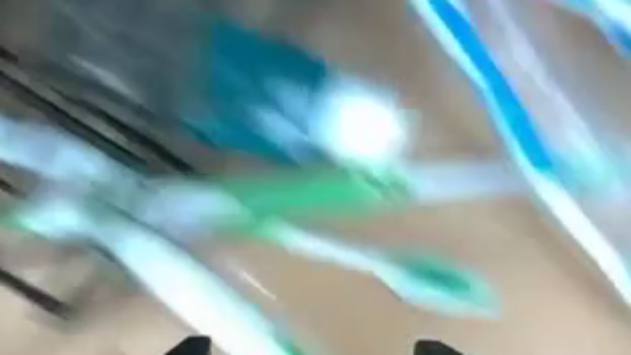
closest to cam between the spot at (x=462, y=23) and the spot at (x=454, y=279)?
[a] the spot at (x=462, y=23)
[b] the spot at (x=454, y=279)
=> [a]
Measure how far the spot at (x=448, y=61) and the spot at (x=253, y=113) are from each other.
[a] 62 millimetres
[b] 302 millimetres
[c] 178 millimetres
[d] 105 millimetres
=> [a]
If I'm looking through this camera, how far away is the spot at (x=253, y=113)?
[a] 945 millimetres
[b] 545 millimetres
[c] 182 millimetres
[d] 315 millimetres
=> [c]
Estimate how far the spot at (x=408, y=158) lies from the spot at (x=462, y=23) in the physical scene.
[a] 173 millimetres
[b] 320 millimetres
[c] 94 millimetres
[d] 51 millimetres
=> [d]
Could you work out the distance between the spot at (x=351, y=269) and the spot at (x=454, y=279)?
[a] 31 millimetres
[b] 16 millimetres
=> [a]
